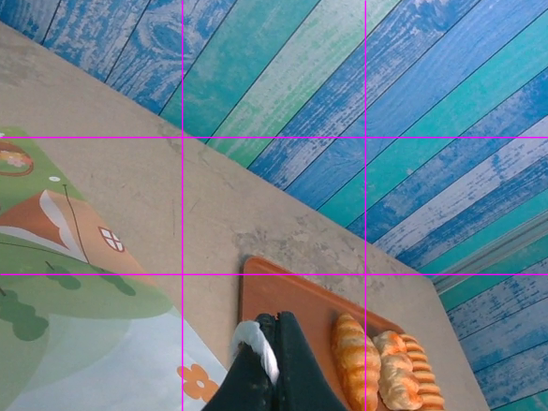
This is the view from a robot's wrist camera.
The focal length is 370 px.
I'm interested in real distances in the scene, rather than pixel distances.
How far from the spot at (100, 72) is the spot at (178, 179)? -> 21.5 cm
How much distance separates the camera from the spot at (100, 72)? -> 56.2 cm
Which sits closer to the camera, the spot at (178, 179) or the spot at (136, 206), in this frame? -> the spot at (136, 206)
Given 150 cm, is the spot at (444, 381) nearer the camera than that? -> yes
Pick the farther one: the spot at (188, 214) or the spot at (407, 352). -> the spot at (407, 352)
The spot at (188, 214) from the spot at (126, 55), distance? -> 26.9 cm
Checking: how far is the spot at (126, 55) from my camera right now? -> 55.2 cm
